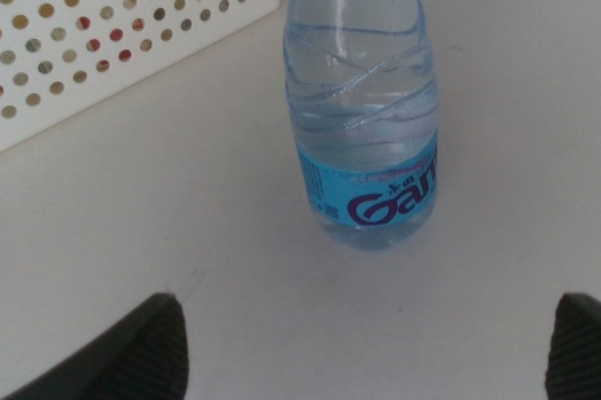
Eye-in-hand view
- forward TCP travel left to the dustbin at (86, 24): 274 millimeters
- the dustbin at (86, 24) horizontal side vs hand: left
